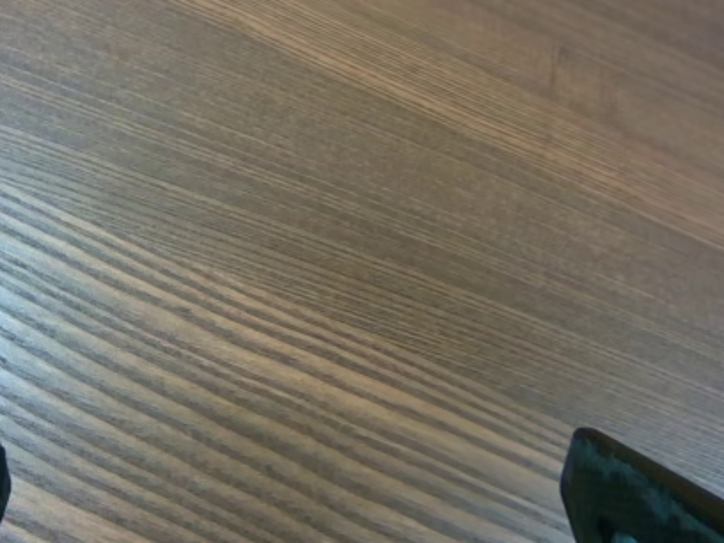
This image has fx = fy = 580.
the point at (x=139, y=146) depth value: 21 cm.
dist the point at (x=377, y=536) to the point at (x=139, y=146): 16 cm.
depth reading for the point at (x=377, y=536): 18 cm.
estimated 3D distance, the point at (x=316, y=96) to the point at (x=52, y=62): 11 cm.
the point at (x=306, y=151) distance from the point at (x=382, y=396): 11 cm.
